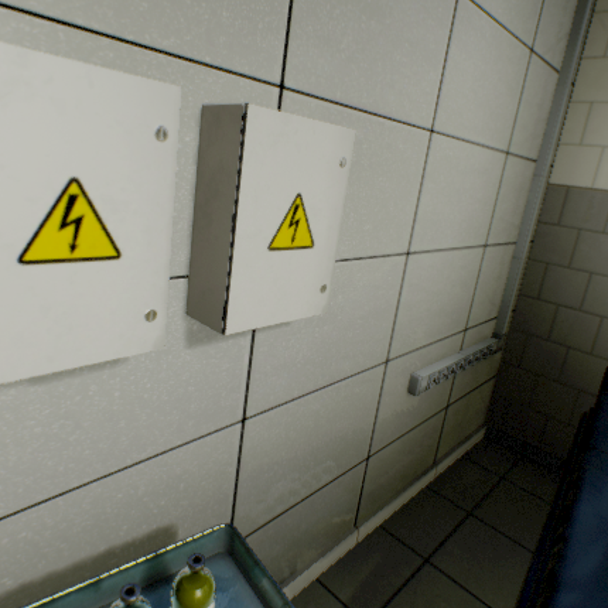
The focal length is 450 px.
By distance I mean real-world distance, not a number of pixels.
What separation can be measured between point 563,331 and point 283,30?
8.93ft

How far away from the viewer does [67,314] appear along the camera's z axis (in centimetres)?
76

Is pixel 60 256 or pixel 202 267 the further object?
pixel 202 267

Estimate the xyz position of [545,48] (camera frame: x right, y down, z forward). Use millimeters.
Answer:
(1232, -1313, 2290)

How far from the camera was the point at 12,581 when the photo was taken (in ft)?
3.35

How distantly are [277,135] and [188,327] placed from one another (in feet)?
1.73

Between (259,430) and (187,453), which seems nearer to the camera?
(187,453)

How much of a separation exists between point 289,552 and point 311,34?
1.86m

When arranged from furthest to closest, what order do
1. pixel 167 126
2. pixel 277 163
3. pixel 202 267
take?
pixel 202 267 > pixel 277 163 > pixel 167 126

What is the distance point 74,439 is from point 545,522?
160 cm

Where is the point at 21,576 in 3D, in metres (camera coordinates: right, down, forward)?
(-0.64, 0.61, 1.03)

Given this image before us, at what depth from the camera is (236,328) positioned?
41.7 inches

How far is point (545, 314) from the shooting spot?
3.07m

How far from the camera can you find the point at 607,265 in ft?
9.17

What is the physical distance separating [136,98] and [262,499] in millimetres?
1381

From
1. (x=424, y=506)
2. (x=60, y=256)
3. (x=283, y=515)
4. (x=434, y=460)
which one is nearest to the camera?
(x=60, y=256)

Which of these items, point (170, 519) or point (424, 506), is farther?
point (424, 506)

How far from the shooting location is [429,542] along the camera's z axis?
2391 mm

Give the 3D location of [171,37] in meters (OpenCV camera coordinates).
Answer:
(-0.28, -0.55, 0.90)

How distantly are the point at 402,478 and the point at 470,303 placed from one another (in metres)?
1.04

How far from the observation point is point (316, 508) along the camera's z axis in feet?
6.37

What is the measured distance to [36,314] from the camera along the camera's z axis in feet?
2.37

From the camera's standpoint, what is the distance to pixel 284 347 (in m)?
1.47
